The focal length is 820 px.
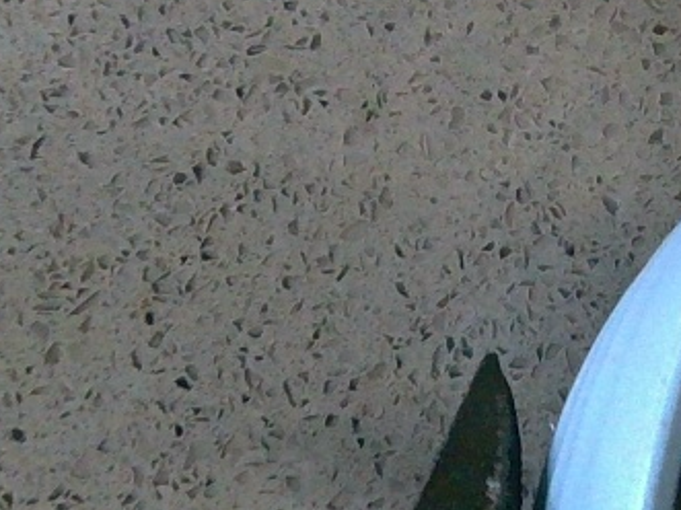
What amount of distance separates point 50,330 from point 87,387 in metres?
0.011

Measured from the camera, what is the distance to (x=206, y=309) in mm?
138

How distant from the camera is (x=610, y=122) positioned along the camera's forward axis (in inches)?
5.64

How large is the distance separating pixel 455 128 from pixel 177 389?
6.3 centimetres

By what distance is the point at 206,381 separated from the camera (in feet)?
0.446

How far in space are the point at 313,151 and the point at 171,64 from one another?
0.093 ft

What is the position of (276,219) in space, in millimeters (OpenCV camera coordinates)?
(-10, -6, 140)

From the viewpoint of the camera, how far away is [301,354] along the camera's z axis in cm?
13.7

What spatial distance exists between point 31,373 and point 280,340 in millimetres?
38

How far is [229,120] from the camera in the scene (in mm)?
142

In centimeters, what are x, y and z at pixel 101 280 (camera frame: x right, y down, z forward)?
(-3.7, 0.4, 13.8)

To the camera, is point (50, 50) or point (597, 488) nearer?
point (597, 488)

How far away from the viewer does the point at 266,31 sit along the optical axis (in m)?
0.145

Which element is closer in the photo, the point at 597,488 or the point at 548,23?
the point at 597,488

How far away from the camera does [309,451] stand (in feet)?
0.442

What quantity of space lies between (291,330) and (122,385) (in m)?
0.027

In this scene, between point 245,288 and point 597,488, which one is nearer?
point 597,488

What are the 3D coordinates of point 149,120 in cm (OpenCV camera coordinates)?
(-3.1, -2.3, 14.2)

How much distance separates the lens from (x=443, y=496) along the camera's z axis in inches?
2.89

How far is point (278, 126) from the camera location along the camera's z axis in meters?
0.142
